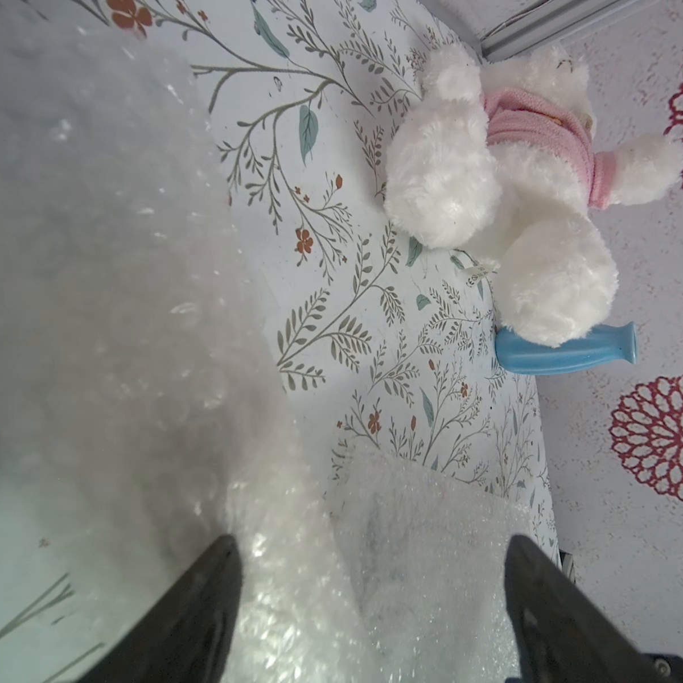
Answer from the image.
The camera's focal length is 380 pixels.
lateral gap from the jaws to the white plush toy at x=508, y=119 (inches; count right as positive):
4
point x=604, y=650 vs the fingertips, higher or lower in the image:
lower
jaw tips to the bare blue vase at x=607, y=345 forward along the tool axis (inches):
10
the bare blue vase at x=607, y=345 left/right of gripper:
right
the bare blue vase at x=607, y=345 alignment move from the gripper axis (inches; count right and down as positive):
9, 3
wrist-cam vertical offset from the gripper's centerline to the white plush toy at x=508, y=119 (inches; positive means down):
-4
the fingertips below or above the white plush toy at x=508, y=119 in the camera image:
below
